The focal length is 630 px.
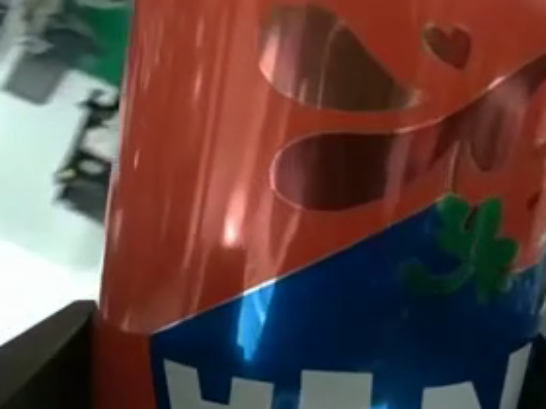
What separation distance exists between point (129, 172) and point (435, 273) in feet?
0.124

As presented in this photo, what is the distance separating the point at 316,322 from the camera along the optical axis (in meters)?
0.068

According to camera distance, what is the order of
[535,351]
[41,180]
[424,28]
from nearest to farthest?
[424,28] < [535,351] < [41,180]

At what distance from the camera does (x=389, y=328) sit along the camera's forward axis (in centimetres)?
7.0

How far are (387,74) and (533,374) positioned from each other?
0.159ft

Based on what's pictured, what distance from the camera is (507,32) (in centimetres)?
6.7

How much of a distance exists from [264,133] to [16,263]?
458.6 cm

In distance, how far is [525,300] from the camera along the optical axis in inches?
3.07

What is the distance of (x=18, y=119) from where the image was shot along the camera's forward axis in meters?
4.276

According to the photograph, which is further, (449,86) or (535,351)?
(535,351)

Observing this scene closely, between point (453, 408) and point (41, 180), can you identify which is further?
point (41, 180)

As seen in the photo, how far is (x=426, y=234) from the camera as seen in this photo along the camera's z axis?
69mm

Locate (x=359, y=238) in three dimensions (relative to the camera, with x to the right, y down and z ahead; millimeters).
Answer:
(9, 4, 67)

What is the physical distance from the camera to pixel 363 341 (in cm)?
6.9

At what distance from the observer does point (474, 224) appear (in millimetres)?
70

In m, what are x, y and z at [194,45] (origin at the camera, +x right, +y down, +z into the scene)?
(-0.009, -0.017, 0.069)

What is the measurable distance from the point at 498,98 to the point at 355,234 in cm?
2.1
